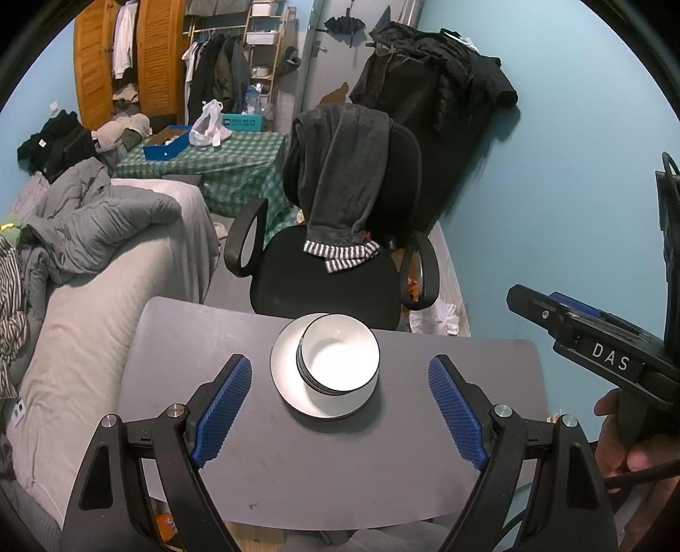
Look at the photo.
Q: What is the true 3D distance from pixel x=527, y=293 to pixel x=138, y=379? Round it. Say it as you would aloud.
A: Twenty-two inches.
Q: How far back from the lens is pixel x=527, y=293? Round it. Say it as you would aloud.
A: Five inches.
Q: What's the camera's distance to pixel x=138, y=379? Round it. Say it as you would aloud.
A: Fourteen inches.
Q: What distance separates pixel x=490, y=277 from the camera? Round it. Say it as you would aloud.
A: Thirty-three inches.
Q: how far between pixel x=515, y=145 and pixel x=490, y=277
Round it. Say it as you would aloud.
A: Twenty inches.
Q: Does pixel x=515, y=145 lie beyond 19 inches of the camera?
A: Yes.
